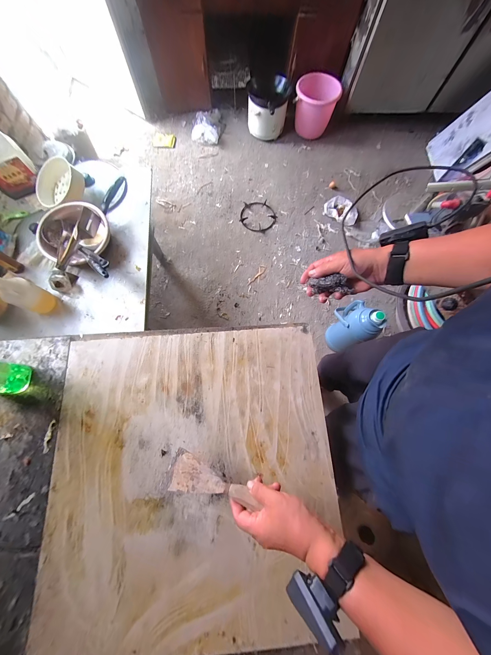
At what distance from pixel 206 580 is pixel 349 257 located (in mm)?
662

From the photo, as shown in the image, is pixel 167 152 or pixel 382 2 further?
pixel 167 152

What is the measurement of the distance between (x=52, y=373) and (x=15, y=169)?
87.7 centimetres

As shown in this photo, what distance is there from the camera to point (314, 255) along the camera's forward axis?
1383 mm

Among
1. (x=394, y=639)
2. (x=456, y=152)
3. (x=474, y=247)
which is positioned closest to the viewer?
(x=394, y=639)

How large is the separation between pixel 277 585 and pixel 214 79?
229.8cm

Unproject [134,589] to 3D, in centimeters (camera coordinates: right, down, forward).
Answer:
(-21.0, 49.7, 43.5)

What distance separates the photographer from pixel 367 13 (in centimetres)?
116.4

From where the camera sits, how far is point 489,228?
0.311 m

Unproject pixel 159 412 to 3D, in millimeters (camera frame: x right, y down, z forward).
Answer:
(-194, 192, 520)

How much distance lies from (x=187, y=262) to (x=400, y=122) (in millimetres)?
1636

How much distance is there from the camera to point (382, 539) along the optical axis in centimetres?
75.0

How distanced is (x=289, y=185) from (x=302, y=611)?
179.7 centimetres

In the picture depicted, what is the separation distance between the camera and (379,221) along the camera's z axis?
1.427m

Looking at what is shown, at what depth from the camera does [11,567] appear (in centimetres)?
43.5

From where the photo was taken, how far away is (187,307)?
1288 mm

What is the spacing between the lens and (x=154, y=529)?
18.16 inches

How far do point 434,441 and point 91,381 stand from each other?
0.627 m

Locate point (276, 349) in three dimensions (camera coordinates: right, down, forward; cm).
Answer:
(7.7, 5.4, 56.6)

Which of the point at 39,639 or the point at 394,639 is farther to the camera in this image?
the point at 39,639

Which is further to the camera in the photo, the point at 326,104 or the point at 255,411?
the point at 326,104

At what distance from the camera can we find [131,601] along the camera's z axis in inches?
16.83

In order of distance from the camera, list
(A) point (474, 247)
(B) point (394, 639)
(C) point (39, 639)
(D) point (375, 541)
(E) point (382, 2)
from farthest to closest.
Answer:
(E) point (382, 2) > (D) point (375, 541) > (C) point (39, 639) > (A) point (474, 247) > (B) point (394, 639)
